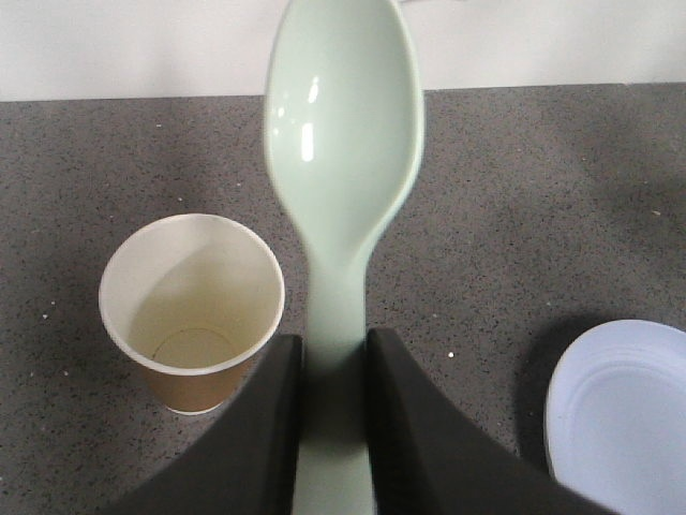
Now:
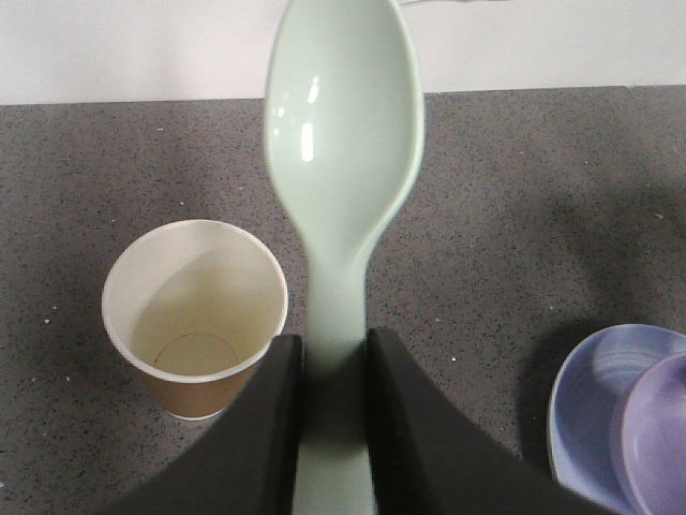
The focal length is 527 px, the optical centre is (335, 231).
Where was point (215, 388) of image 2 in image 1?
[214, 381]
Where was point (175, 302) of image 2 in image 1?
[173, 296]
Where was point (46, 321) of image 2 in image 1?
[44, 316]
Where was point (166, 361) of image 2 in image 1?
[164, 354]
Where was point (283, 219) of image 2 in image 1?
[281, 215]
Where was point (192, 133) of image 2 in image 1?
[190, 130]
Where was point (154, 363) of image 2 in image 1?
[153, 356]
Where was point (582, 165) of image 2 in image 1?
[580, 162]
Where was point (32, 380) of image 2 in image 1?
[31, 375]
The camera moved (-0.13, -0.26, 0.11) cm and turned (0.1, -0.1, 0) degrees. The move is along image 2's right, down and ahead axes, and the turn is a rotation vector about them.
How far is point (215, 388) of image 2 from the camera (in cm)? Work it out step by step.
Same point in image 1: (214, 381)
Lens distortion: small
Without the rotation = (214, 381) rotated by (-0.1, 0.1, 0) degrees = (215, 382)
Disparity in y = 382 - 388 = -6 px, too small to triangulate
Depth by eye ~ 25.5 cm
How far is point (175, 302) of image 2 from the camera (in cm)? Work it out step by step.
Same point in image 1: (173, 296)
Lens distortion: small
Without the rotation = (173, 296) rotated by (-0.1, 0.1, 0) degrees = (174, 297)
Disparity in y = 297 - 302 = -5 px, too small to triangulate
Depth by eye ~ 32.2 cm
